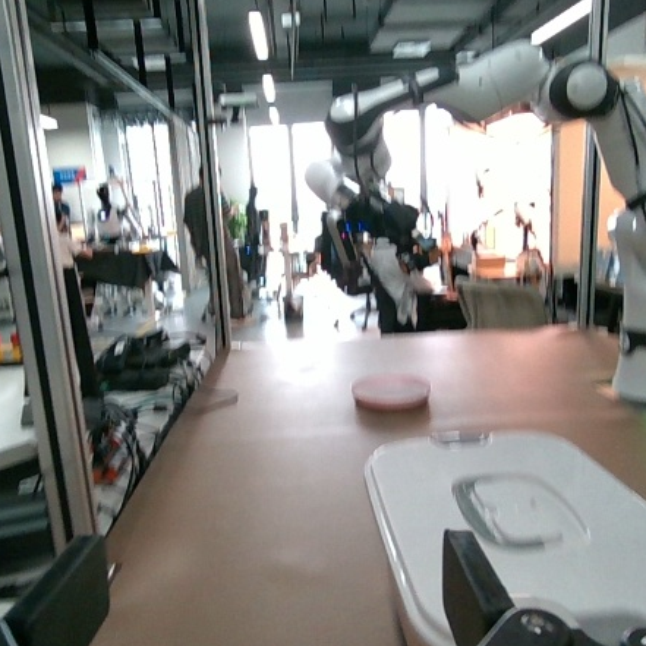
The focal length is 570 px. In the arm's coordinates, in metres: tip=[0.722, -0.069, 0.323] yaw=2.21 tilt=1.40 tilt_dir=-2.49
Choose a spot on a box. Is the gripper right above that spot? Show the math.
Box: pixel (558, 541)
Spot straight below the gripper: below the image
Error right in the image ~ 0.192 m
Error up in the image ~ 0.253 m
Image right, in the arm's axes = (cos(yaw), sin(yaw)) = (cos(2.21), sin(2.21)) = (-0.597, 0.803)
Image up, in the arm's axes = (-sin(yaw), cos(yaw)) = (-0.803, -0.597)
Move = error right * image right + error up * image up = 0.192 * (-0.597, 0.803) + 0.253 * (-0.803, -0.597) = (-0.318, 0.003) m
Goal = tip + move = (0.722, -0.069) + (-0.318, 0.003) = (0.404, -0.066) m
Distance to move = sqrt((-0.318)**2 + 0.003**2) = 0.318 m
Lined up (within 0.02 m)? 0.318 >= 0.02, so no
